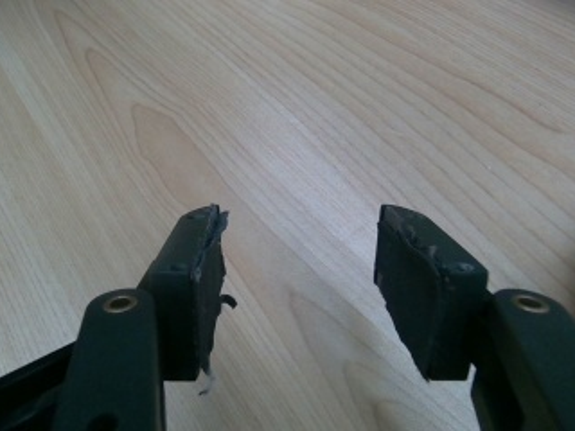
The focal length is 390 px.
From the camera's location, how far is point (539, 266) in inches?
5.62

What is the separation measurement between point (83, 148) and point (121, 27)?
86 millimetres

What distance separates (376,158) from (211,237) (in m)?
0.11

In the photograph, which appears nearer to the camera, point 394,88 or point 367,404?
point 367,404

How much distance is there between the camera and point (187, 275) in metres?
0.07

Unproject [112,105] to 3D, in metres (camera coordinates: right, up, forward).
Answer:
(-0.091, 0.058, 0.199)

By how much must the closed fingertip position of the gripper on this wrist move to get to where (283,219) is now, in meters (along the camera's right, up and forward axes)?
(-0.005, 0.005, 0.048)

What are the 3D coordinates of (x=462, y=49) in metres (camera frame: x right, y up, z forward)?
(0.084, 0.080, 0.191)

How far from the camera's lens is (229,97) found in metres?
0.19

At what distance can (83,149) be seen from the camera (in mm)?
188

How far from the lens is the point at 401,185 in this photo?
16.2 cm

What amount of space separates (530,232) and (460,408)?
6.9 centimetres

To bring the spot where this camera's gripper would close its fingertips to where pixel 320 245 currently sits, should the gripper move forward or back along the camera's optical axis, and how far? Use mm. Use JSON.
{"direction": "forward", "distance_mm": 42}

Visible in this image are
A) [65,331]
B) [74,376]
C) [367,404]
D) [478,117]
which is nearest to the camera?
[74,376]

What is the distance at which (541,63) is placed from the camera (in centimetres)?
18.2

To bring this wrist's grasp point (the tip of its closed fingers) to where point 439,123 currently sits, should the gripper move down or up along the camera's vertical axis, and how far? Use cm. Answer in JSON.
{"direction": "up", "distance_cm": 4.7}

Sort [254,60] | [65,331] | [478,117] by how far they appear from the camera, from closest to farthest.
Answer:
1. [65,331]
2. [478,117]
3. [254,60]

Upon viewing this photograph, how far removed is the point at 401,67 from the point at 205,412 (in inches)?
6.74

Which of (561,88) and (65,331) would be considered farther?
(561,88)

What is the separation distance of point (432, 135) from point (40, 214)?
0.589ft

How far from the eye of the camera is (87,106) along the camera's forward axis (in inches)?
7.88

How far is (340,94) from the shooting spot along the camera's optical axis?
0.19m

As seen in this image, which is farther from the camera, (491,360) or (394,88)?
(394,88)

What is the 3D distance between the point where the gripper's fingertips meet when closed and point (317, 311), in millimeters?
43

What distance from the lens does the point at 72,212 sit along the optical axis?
173 mm

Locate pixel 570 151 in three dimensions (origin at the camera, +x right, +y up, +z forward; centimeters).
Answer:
(11.3, 2.6, 16.1)

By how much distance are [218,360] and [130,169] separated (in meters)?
0.10
